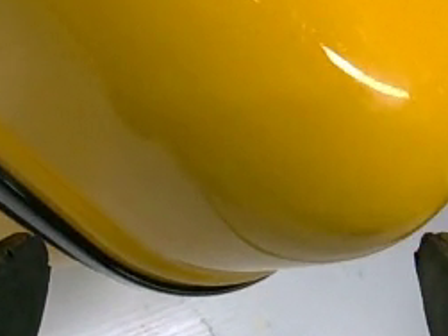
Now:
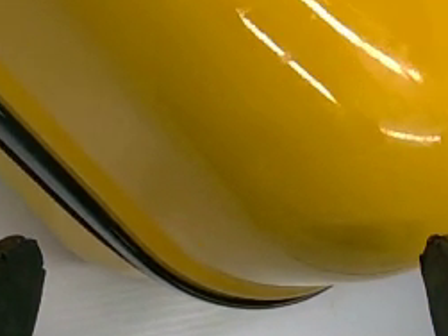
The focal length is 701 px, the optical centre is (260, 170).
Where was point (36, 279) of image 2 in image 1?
on the gripper
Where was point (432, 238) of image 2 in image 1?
on the gripper
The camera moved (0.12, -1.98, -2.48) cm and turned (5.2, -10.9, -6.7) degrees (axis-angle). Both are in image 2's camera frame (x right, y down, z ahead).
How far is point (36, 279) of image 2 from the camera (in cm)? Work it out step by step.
Same point in image 1: it moves with the camera, so can't triangulate
Estimated depth ≈ 15.0 cm
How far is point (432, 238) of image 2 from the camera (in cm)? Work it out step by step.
Same point in image 1: it moves with the camera, so can't triangulate
Estimated depth ≈ 14.4 cm
